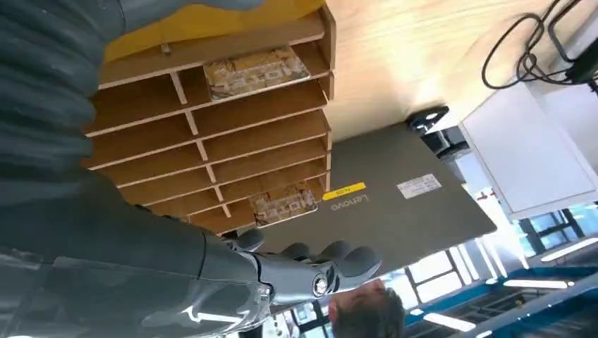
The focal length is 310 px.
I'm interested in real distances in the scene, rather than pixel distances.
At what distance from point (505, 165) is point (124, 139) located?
2.388ft

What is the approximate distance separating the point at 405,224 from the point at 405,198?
49 mm

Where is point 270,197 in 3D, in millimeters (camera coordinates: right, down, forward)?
(-27, 24, 281)

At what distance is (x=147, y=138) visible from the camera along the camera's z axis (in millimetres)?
213

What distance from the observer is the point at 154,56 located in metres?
0.18

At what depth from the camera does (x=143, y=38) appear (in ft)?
0.57

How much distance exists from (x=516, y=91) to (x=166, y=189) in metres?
0.64

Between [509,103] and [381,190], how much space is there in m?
0.34

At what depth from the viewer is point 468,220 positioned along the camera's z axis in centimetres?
45.6

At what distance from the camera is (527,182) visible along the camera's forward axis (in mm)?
619

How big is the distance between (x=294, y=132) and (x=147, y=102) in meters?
0.11

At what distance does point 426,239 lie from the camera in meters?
0.44

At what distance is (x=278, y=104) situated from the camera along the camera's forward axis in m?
0.23

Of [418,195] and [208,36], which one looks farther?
[418,195]

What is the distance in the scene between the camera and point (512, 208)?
2.222 feet

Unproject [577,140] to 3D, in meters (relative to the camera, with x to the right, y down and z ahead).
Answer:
(0.476, -0.053, 0.517)

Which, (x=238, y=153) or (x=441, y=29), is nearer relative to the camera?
(x=238, y=153)

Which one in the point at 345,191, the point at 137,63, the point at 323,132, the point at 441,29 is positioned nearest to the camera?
the point at 137,63

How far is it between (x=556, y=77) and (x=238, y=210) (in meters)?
0.62

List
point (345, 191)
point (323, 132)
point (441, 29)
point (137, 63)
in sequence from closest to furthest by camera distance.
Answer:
1. point (137, 63)
2. point (323, 132)
3. point (441, 29)
4. point (345, 191)

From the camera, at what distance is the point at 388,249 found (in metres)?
0.44

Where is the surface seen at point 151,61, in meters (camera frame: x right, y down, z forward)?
(-0.087, -0.064, 0.177)
